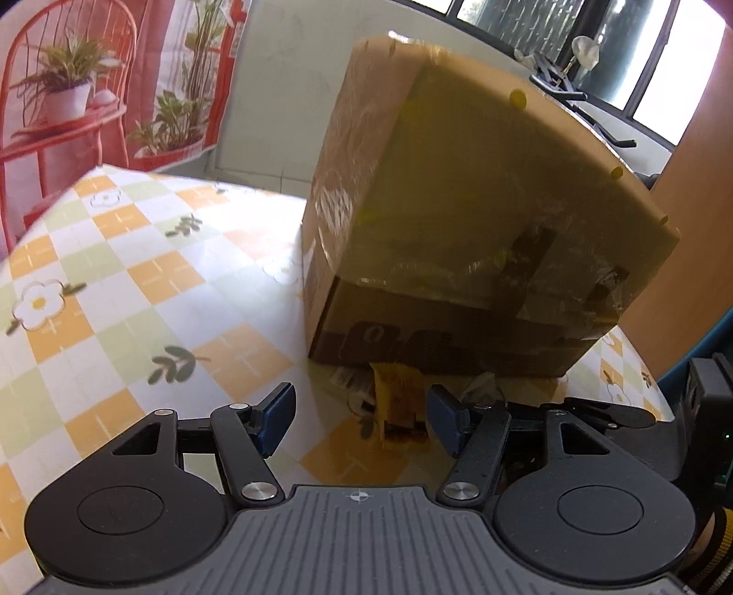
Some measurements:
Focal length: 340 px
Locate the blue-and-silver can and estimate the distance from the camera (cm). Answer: Not found
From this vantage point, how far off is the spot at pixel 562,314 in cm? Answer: Roughly 24 cm
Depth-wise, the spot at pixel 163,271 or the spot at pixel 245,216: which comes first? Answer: The spot at pixel 163,271
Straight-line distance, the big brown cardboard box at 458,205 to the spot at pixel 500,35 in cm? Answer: Roughly 185 cm
